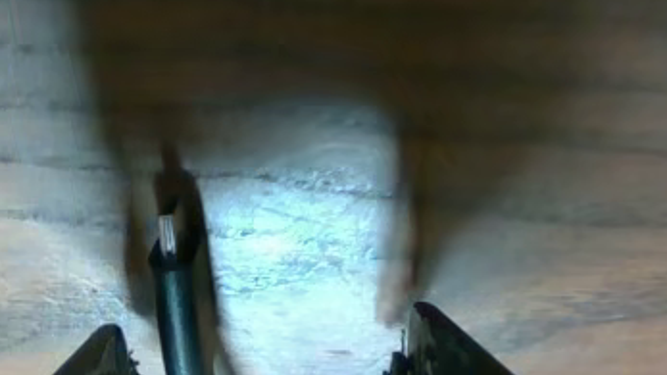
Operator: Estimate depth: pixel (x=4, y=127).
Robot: 8 cm
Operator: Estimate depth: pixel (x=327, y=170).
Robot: 9 cm
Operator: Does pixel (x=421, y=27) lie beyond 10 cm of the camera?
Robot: No
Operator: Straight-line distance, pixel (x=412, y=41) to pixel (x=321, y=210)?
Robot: 3 cm
